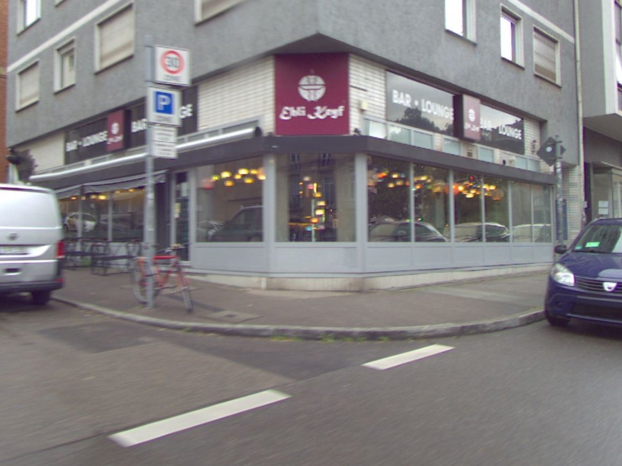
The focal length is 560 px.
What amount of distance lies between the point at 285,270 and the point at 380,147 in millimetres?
2735

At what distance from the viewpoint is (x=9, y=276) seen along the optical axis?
7.93 metres

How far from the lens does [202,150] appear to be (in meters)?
11.2

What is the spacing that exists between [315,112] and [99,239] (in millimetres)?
7784

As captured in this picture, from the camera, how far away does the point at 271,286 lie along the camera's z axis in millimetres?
10250

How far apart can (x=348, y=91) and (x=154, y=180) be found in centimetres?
475

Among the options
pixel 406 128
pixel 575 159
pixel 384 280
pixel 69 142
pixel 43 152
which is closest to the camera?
pixel 384 280

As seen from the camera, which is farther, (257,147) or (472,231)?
(472,231)

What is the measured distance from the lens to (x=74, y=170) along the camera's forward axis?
49.6 ft

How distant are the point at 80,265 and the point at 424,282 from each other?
28.0 feet

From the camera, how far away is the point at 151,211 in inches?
510

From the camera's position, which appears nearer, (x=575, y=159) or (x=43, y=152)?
(x=43, y=152)

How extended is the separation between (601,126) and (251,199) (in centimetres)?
1473

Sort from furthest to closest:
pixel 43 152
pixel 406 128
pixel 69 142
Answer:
pixel 43 152, pixel 69 142, pixel 406 128

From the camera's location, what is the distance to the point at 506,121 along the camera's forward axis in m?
15.7

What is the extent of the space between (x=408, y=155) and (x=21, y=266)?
748 centimetres

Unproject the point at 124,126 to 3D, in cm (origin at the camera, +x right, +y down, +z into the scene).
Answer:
(-486, -268, 1411)

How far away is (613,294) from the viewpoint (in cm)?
763

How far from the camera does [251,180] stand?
1072 centimetres

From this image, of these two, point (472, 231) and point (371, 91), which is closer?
point (371, 91)

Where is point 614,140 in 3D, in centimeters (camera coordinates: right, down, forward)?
(1109, -335, 2274)

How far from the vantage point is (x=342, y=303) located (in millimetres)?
8878

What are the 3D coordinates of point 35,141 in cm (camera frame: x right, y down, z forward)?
(-945, -302, 1807)
